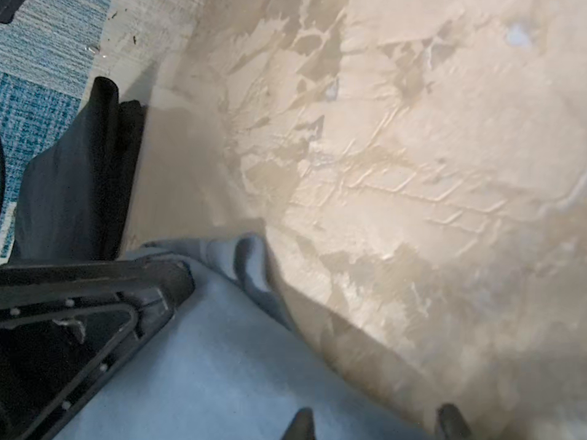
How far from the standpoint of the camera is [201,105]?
26.1 cm

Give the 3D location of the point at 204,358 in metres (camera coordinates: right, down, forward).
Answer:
(-0.029, 0.045, 0.158)

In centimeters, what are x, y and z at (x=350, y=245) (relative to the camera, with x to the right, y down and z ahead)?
(2.0, 0.8, 13.9)

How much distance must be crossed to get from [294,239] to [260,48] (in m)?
0.105

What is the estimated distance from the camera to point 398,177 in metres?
0.127

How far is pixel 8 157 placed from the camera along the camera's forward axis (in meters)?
0.591

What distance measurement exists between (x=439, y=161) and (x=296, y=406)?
77mm

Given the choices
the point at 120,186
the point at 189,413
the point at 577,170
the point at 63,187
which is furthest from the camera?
the point at 63,187

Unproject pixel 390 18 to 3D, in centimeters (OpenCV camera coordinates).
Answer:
(3.6, -6.9, 14.3)

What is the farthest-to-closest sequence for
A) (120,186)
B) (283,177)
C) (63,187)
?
(63,187) > (120,186) > (283,177)

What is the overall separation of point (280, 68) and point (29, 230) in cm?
39.1

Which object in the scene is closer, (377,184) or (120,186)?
(377,184)

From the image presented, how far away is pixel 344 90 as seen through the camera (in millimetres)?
156

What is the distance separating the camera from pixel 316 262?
15.2cm

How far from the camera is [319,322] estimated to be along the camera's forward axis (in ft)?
0.475

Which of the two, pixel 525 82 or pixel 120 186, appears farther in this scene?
pixel 120 186

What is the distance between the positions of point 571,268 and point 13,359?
0.622 feet

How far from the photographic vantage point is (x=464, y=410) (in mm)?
98

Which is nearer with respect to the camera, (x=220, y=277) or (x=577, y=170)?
(x=577, y=170)

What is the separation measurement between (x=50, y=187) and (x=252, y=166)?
0.304 meters

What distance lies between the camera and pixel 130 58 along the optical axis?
414 millimetres

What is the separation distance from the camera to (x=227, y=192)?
21.4 centimetres

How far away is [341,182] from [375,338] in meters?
0.053
